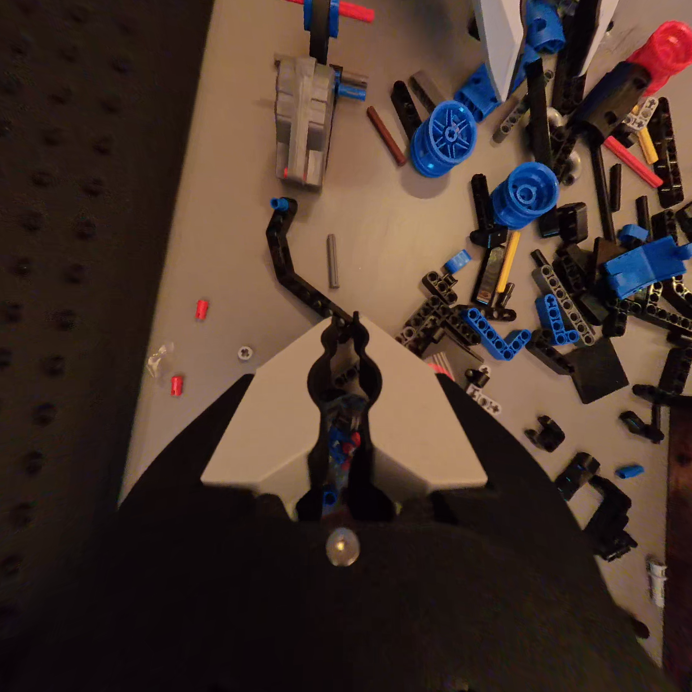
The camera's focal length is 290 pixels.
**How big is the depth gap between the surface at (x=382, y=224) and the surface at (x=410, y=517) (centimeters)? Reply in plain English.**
Along the optical axis, the surface at (x=382, y=224) is offset behind the surface at (x=410, y=517) by 11.8 cm.

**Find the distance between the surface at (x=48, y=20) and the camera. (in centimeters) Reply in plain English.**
The camera sees the surface at (x=48, y=20) at a depth of 14.2 cm.

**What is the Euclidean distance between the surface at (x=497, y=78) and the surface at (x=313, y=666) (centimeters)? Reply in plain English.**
The surface at (x=497, y=78) and the surface at (x=313, y=666) are 23.7 cm apart.

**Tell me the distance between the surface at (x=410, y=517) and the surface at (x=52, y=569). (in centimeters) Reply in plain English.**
Measured point to point, the surface at (x=410, y=517) and the surface at (x=52, y=569) are 17.4 cm apart.

